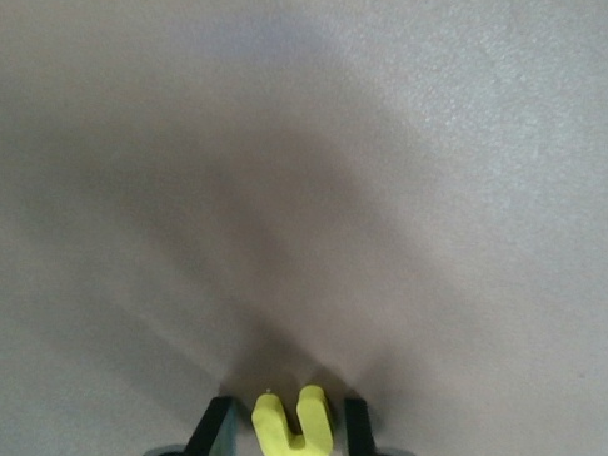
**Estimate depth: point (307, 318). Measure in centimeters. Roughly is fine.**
15 centimetres.

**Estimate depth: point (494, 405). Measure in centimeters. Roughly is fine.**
15 centimetres.

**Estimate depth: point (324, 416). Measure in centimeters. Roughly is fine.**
15 centimetres.

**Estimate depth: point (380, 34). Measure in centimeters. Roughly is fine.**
13 centimetres.

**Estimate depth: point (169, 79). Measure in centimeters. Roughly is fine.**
13 centimetres.

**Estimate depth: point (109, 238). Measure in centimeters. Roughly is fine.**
15 centimetres.

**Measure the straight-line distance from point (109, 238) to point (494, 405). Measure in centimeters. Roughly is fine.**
13 centimetres.

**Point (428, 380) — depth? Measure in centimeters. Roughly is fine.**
15 centimetres.

